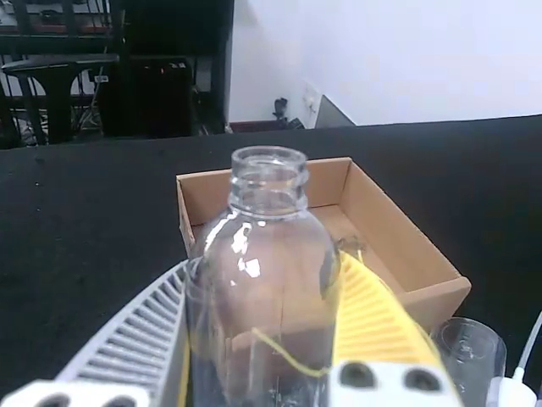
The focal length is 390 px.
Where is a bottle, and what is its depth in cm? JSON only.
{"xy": [262, 284], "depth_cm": 9.5}
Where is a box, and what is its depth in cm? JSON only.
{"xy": [351, 205], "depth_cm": 35.8}
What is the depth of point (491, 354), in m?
0.261
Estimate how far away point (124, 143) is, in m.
0.424
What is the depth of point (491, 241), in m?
0.353
